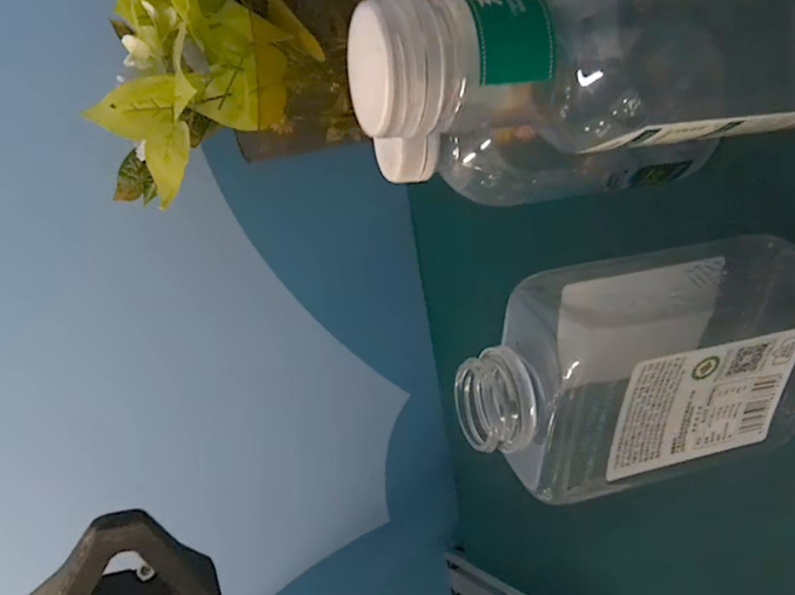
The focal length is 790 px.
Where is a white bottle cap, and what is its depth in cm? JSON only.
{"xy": [411, 41], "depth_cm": 23.7}
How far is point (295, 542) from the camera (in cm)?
83.2
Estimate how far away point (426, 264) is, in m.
0.81
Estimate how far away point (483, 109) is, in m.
0.26
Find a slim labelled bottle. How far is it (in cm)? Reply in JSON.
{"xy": [654, 369], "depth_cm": 31.5}
